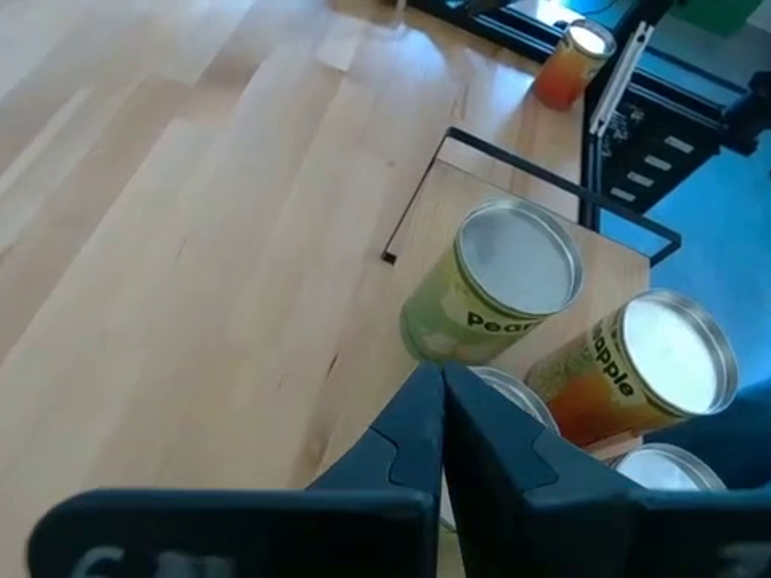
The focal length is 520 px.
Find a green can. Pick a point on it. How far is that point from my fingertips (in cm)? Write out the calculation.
Where the fingertips would meet: pixel (433, 385), depth ~ 11.0 cm
Green can: pixel (503, 280), depth ~ 25.2 cm
Forward = object depth - fingertip depth = 25.2 - 11.0 = 14.2 cm
Right of the fingertips ~ 4.7 cm
Down from the fingertips ~ -2.6 cm
Straight-line distance = sqrt(forward**2 + right**2 + down**2) = sqrt(14.2**2 + 4.7**2 + (-2.6)**2) = 15.2 cm
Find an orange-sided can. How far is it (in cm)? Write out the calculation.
Pixel: (585, 47)
Opposite edges: (553, 51), (591, 77)
Size in pixels = sqrt((591 - 553)**2 + (77 - 51)**2) = 46 px
True size ~ 6.1 cm
Distance from the camera = focal length * true size / size in pixels = 520 * 6.1 / 46 = 69.0 cm
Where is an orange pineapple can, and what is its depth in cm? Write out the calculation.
Pixel: (643, 374)
Opposite edges: (601, 322), (669, 425)
Size in pixels = sqrt((669 - 601)**2 + (425 - 322)**2) = 123 px
True size ~ 5.9 cm
Distance from the camera = focal length * true size / size in pixels = 520 * 5.9 / 123 = 24.9 cm
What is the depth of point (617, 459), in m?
0.231
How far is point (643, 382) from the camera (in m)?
0.244
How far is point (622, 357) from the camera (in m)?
0.250
